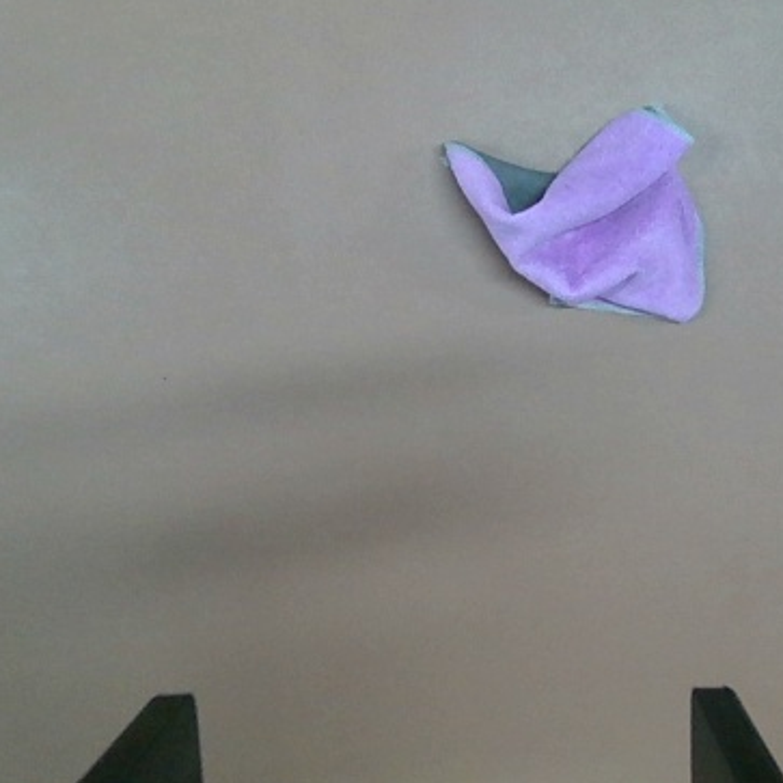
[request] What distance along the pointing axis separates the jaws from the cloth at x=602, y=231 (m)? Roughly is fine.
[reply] about 0.41 m
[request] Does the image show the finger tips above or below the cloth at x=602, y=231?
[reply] below
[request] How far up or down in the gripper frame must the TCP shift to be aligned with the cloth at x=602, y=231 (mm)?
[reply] 124 mm up
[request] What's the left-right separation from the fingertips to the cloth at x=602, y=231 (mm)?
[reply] 80 mm right
